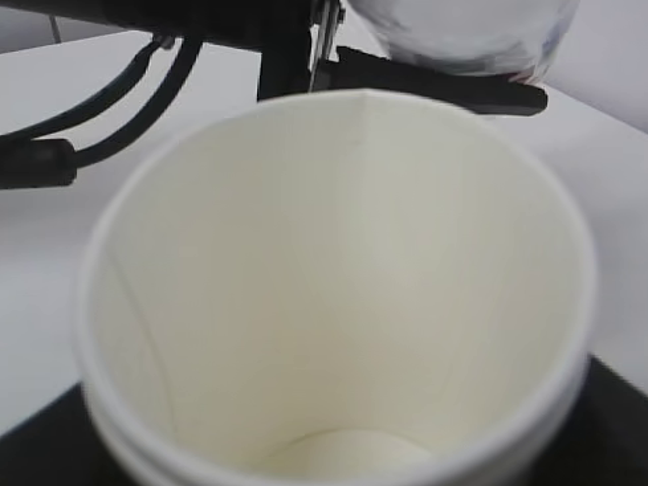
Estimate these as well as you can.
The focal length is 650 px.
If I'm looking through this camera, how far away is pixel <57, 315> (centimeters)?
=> 31.2 centimeters
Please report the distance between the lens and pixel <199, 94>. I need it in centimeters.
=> 51.0 centimeters
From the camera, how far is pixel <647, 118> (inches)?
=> 15.7 inches
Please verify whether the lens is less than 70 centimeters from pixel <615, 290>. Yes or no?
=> yes
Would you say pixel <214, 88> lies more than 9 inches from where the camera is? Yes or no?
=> yes
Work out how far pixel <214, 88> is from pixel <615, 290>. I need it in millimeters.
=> 346 millimeters
